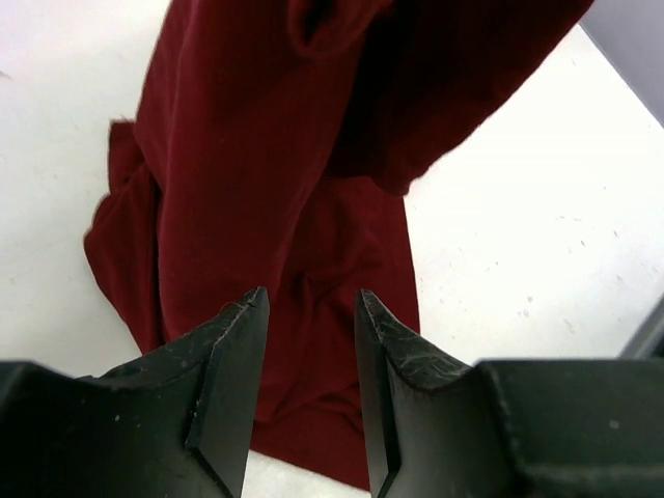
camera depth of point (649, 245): 46.2 cm
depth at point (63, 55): 33.1 cm
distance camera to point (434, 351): 8.9 cm
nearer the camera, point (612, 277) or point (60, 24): point (60, 24)
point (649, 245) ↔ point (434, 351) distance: 51.3 cm
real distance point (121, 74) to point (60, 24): 6.3 cm
